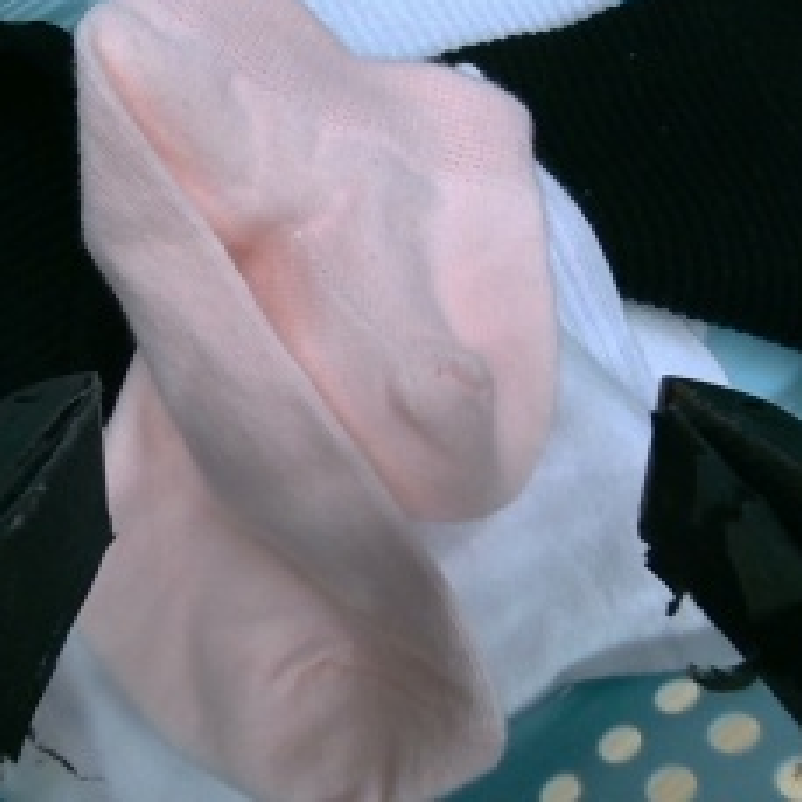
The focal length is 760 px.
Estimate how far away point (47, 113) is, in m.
0.142
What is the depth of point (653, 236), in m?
0.146
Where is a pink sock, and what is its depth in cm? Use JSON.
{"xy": [316, 232], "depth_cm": 11.5}
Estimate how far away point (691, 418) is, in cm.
8.8
